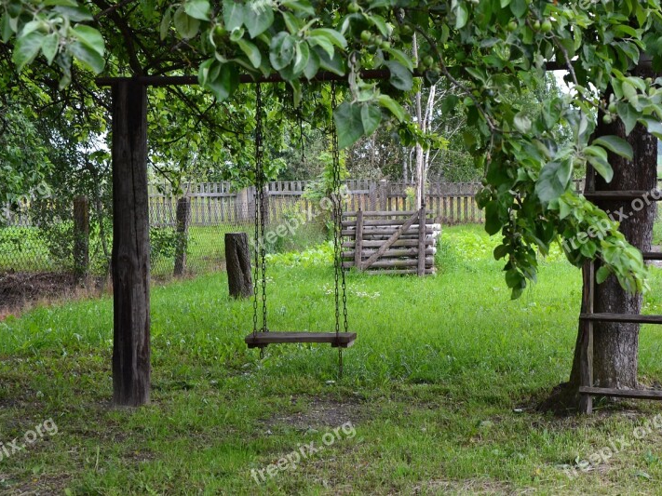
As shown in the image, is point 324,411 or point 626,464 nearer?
point 626,464

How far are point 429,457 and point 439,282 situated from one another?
8.00 meters

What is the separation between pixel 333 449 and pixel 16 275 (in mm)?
9297

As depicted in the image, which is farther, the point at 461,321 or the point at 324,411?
the point at 461,321

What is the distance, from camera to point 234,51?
2635 mm

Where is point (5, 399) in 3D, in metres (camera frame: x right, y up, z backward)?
(-2.86, -1.33, -6.62)

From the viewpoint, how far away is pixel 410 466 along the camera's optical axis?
495cm

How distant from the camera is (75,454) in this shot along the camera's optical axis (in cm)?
529

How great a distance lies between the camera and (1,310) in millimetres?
11052

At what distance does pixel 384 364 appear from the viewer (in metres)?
7.46

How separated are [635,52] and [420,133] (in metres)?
4.07

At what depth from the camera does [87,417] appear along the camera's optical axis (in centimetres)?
608

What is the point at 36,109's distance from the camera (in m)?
7.95

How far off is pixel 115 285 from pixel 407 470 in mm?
2905

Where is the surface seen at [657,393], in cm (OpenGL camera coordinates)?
(239, -106, -556)

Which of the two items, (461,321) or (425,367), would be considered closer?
(425,367)

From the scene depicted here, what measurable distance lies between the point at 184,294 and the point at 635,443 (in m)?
8.29

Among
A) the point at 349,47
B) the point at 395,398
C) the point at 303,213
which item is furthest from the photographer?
the point at 303,213

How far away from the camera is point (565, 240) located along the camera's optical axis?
370cm

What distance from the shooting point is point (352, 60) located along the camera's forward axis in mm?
2806

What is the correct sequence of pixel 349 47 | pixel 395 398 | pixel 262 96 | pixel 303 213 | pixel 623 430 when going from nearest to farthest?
1. pixel 349 47
2. pixel 623 430
3. pixel 395 398
4. pixel 262 96
5. pixel 303 213

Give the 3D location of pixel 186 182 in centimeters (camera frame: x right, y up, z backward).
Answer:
(-428, 193, -2241)

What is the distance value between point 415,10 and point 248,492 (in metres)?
2.95
